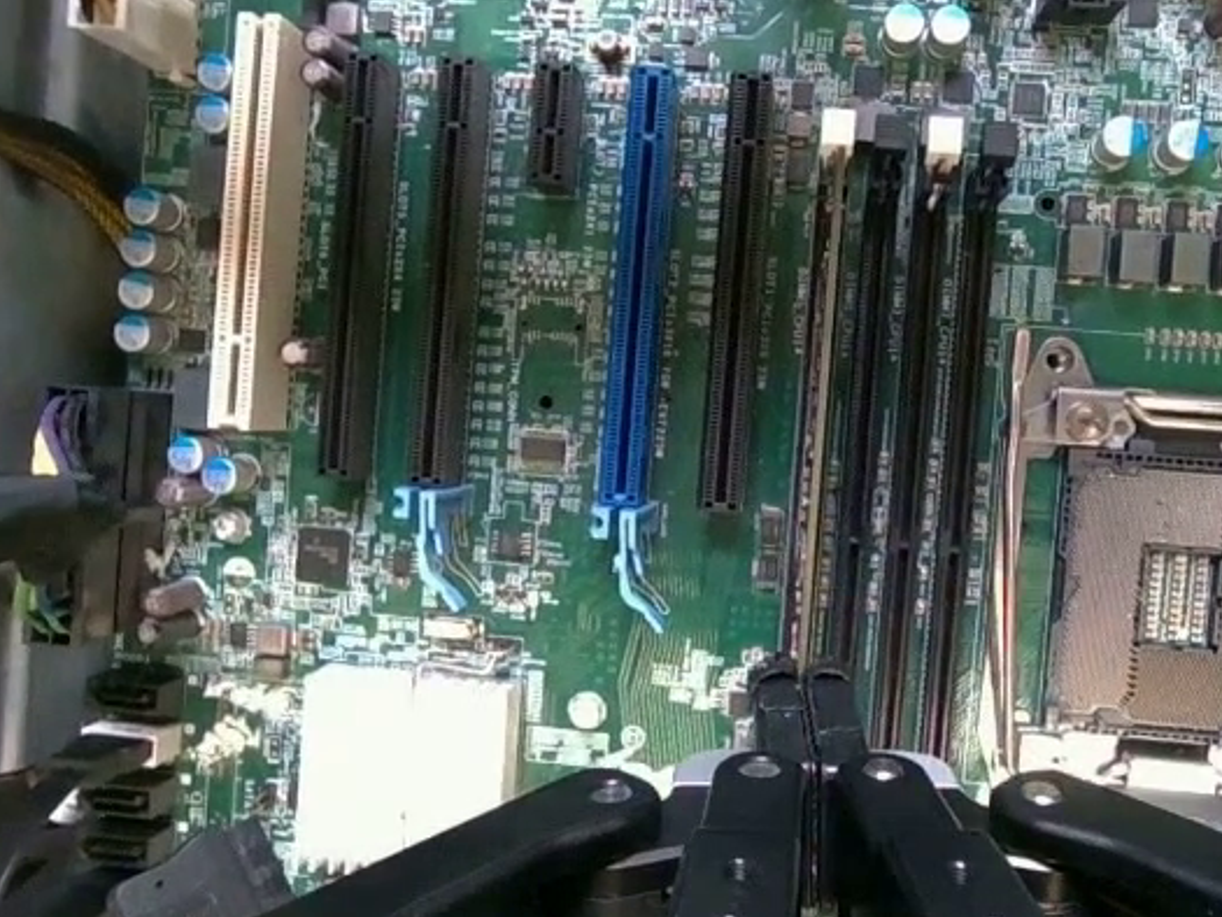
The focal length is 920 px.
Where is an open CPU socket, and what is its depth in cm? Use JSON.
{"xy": [1188, 578], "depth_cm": 18.7}
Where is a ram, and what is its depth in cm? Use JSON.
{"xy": [808, 380], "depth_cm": 19.1}
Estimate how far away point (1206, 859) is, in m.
0.088
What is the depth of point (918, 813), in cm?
10.0
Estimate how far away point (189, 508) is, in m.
0.202
